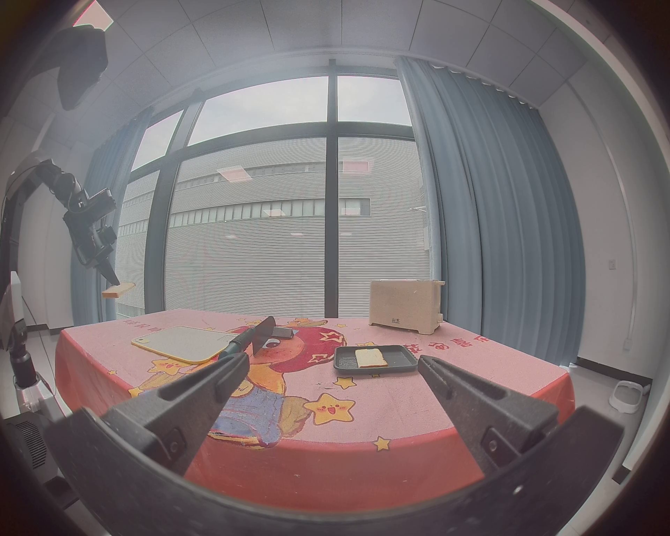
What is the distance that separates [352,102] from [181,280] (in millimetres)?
1928

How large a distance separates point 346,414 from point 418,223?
3.544 feet

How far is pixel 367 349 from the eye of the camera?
376mm

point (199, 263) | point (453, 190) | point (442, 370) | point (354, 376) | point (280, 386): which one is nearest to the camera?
point (442, 370)

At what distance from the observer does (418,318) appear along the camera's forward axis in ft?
1.631

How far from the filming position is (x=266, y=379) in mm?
264

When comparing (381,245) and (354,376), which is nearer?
(354,376)

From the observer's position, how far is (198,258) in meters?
1.179

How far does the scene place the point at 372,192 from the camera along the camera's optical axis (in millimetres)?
1050

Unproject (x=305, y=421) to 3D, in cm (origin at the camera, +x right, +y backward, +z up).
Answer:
(-3.3, -17.5, -17.9)

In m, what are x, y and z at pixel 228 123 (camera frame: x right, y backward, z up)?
(-0.929, -1.201, 1.288)

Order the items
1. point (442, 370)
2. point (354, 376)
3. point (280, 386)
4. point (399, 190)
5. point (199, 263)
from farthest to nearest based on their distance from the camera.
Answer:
point (199, 263) > point (399, 190) > point (354, 376) > point (280, 386) > point (442, 370)

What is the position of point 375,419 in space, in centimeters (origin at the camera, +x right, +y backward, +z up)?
(5.0, -17.7, -18.1)

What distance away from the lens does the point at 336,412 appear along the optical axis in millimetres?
193

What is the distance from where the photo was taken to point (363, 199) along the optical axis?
1.051 meters

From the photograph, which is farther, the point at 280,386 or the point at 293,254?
the point at 293,254

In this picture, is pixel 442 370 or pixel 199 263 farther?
pixel 199 263

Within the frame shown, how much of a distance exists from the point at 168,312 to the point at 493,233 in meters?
1.740

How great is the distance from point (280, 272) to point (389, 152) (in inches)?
41.60

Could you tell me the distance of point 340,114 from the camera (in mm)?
1093

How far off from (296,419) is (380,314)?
18.02 inches

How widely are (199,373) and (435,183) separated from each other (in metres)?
1.162

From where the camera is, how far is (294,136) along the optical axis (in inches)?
43.41
